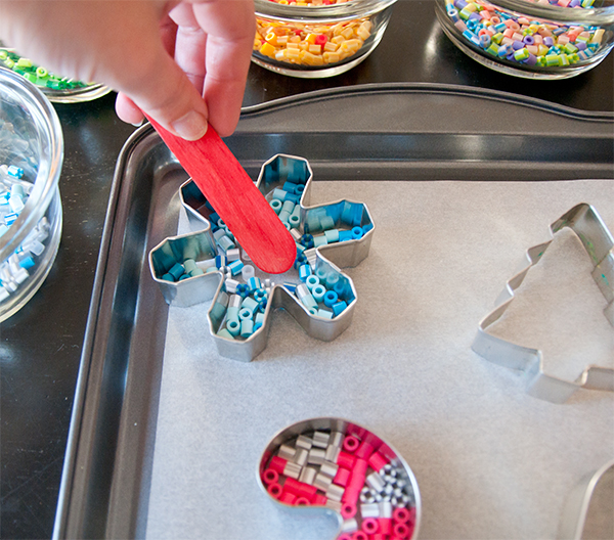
Check whether the width of the metal cookie cutter seen at 289,289 is under 4 centimetres. Nope
Quick one: depth of the wooden popsicle stick seen at 233,198? I'd say 27.8 centimetres.
Depth to the metal cookie cutter seen at 289,289, please. Its depth is about 28.4 centimetres.
Determine the physical width of the wooden popsicle stick seen at 233,198. Somewhere near 1.6 centimetres.
